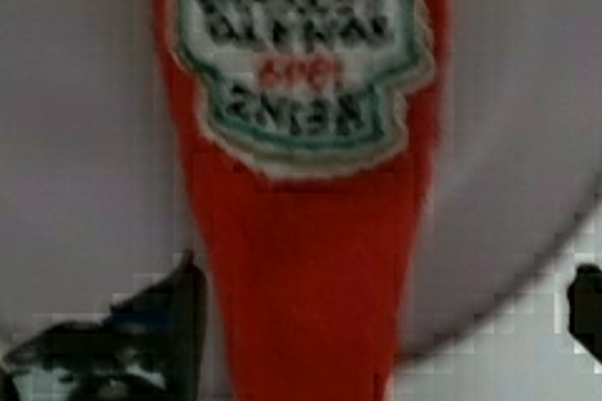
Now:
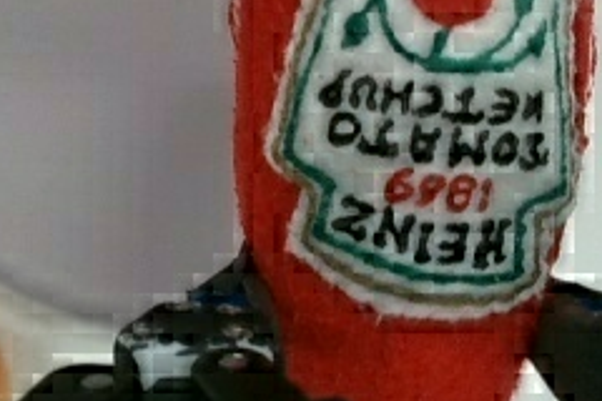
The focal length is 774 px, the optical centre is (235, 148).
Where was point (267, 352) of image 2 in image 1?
on the gripper
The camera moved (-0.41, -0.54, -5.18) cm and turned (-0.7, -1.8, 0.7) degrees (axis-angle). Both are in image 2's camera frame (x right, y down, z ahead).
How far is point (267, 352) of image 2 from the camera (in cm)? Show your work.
Match in image 1: it moves with the camera, so can't triangulate
Depth ≈ 11.5 cm
